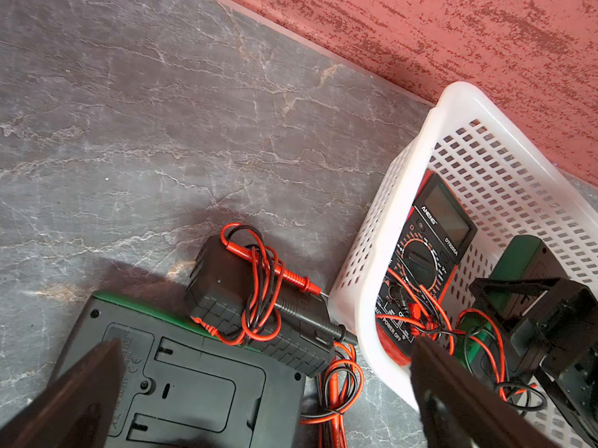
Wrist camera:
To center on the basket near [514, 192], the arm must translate right.
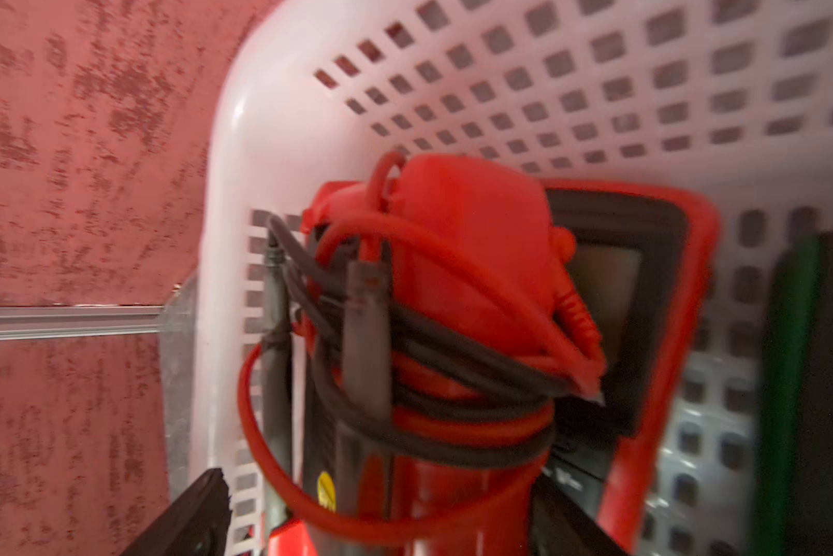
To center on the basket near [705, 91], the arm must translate right.
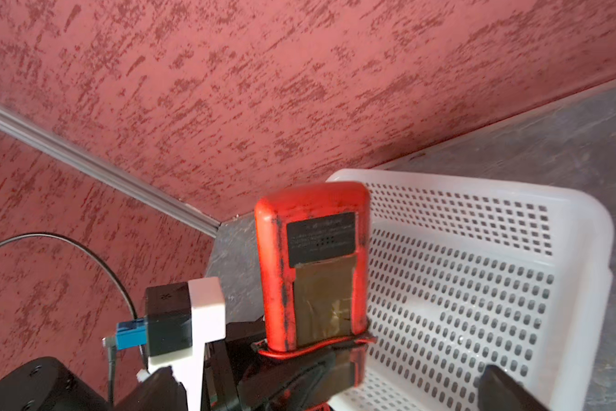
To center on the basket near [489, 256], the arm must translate right.
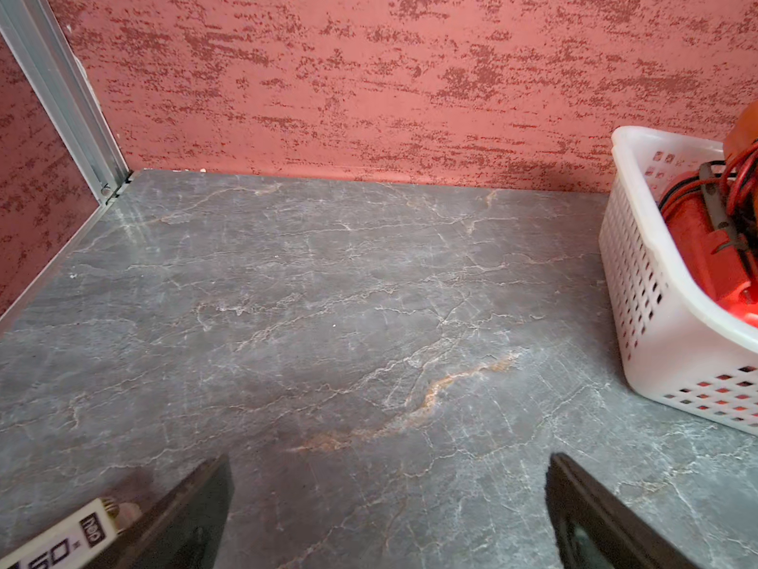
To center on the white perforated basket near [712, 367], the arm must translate right.
